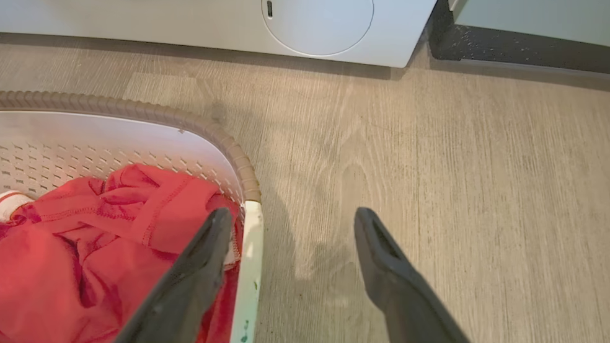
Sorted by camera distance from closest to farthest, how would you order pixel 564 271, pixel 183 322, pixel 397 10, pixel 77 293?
1. pixel 183 322
2. pixel 77 293
3. pixel 397 10
4. pixel 564 271

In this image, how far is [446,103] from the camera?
38.8 cm

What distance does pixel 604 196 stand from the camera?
1.151 ft

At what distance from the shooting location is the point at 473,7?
294 millimetres

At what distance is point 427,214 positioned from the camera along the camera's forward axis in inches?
13.24

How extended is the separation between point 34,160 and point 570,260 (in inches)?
20.26

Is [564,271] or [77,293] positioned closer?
[77,293]

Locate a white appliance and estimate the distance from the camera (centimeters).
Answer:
(317, 5), 29.2 centimeters

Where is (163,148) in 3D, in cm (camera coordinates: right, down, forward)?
(-10.7, -1.7, 22.5)

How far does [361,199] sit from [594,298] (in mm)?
247

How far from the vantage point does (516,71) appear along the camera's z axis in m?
0.41

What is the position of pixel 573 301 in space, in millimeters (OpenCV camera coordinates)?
(264, 128, 307)

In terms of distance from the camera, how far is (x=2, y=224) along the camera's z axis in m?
0.25

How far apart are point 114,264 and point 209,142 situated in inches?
5.03

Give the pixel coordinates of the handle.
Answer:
[245, 291]

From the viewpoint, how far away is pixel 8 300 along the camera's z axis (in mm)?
223

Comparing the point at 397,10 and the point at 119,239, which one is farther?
the point at 397,10

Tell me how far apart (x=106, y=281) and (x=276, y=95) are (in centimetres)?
26.6

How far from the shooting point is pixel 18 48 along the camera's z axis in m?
0.40
